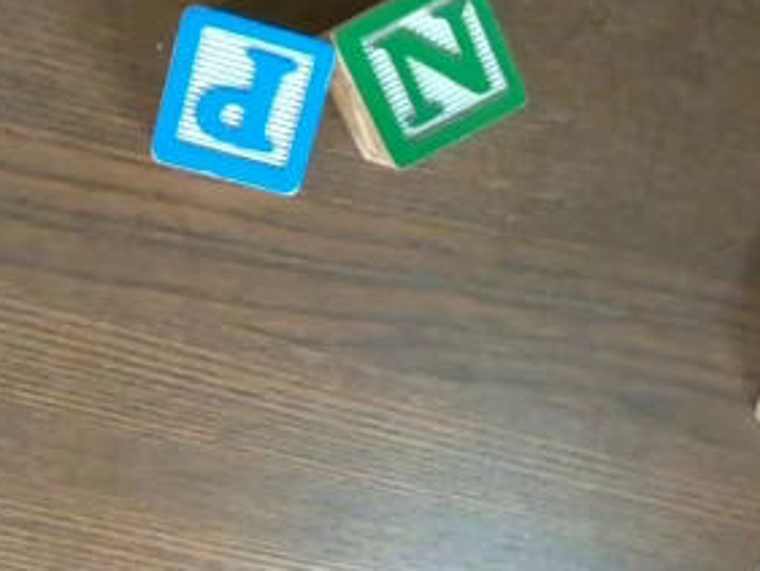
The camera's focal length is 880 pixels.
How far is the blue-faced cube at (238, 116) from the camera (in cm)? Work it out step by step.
Physical span ~ 3.0 cm
Edges: (222, 180), (262, 25)
Apparent span = sqrt((262 - 222)**2 + (180 - 25)**2) = 160 px
Depth = focal length * physical span / apparent span = 880 * 3.0 / 160 = 16.5 cm
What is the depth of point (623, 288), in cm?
21.7
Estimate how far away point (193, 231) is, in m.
0.203
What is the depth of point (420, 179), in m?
0.206
